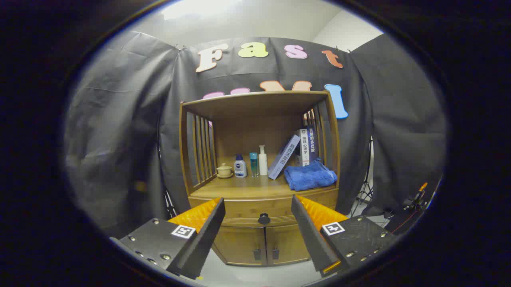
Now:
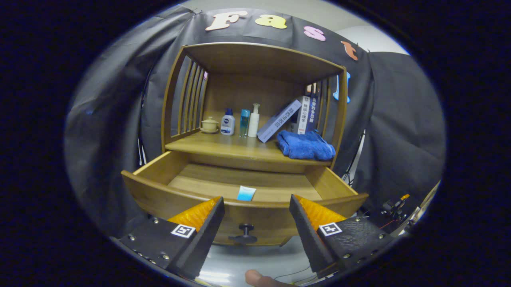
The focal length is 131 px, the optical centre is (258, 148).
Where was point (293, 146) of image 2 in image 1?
[296, 182]
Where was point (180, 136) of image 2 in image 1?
[201, 185]
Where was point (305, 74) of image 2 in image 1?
[298, 104]
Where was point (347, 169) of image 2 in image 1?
[364, 179]
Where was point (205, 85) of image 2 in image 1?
[212, 133]
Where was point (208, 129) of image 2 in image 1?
[224, 175]
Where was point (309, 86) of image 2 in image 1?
[304, 115]
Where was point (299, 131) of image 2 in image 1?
[304, 163]
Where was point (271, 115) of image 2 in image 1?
[277, 152]
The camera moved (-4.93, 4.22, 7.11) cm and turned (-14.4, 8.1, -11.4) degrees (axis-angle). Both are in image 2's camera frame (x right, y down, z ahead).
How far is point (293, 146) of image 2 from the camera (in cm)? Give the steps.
Match in image 1: (296, 182)
Lens distortion: too large to triangulate
Depth ≈ 37.2 cm
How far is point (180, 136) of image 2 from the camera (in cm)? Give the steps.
Match in image 1: (201, 185)
Lens distortion: too large to triangulate
Depth ≈ 42.3 cm
